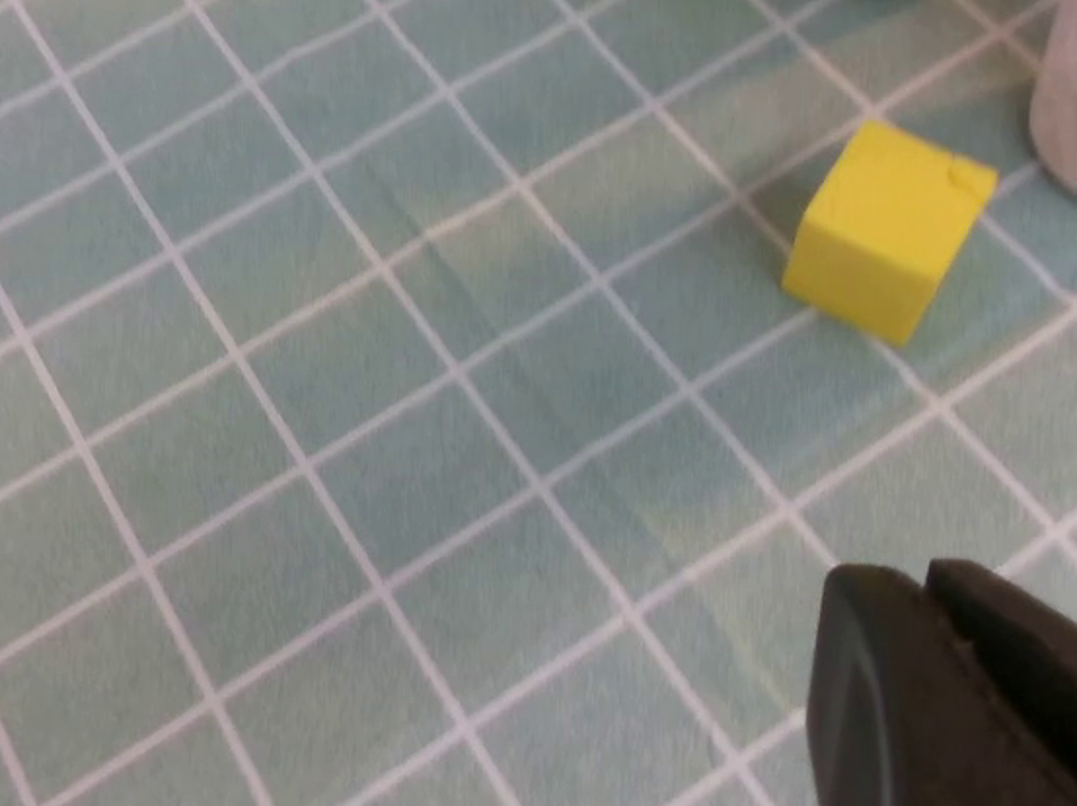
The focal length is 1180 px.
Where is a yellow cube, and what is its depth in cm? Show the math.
Location: (889, 220)
Edges: (834, 315), (931, 145)
Span in the image = sqrt((931 - 834)^2 + (315 - 145)^2) = 196 px
Physical span ≈ 4.9 cm
Depth = focal length * physical span / span in the image = 1180 * 4.9 / 196 = 29.5 cm
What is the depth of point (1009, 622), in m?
0.100
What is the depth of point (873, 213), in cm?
28.9
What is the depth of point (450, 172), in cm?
34.8
